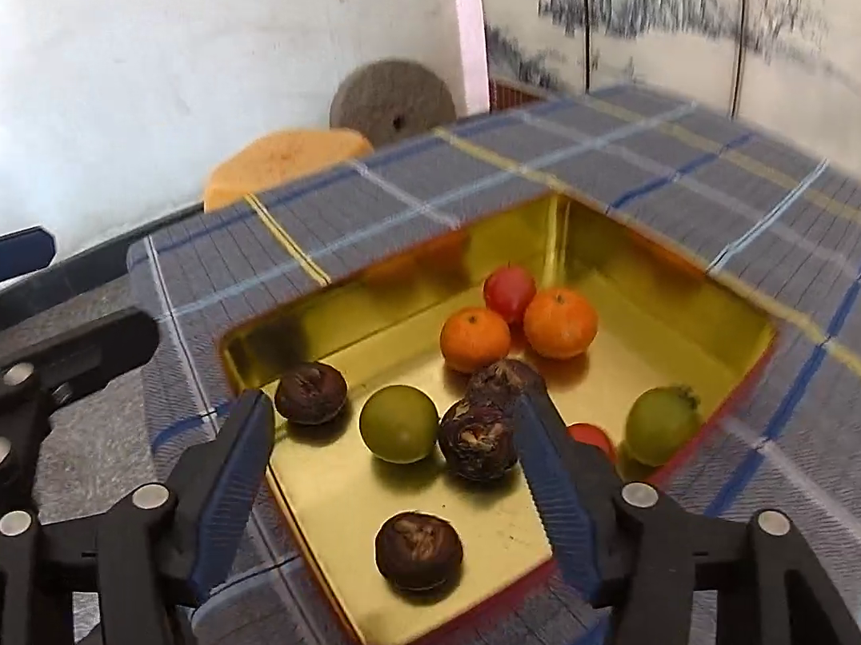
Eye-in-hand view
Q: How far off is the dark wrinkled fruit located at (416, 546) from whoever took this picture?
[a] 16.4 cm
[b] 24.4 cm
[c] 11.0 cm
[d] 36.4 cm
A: a
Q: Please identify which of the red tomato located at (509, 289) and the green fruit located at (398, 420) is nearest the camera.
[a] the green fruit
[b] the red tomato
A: a
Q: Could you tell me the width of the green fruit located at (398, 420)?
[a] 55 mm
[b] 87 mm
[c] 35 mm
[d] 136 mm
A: c
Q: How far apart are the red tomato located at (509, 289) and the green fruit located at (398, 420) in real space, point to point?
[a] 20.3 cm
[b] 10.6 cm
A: b
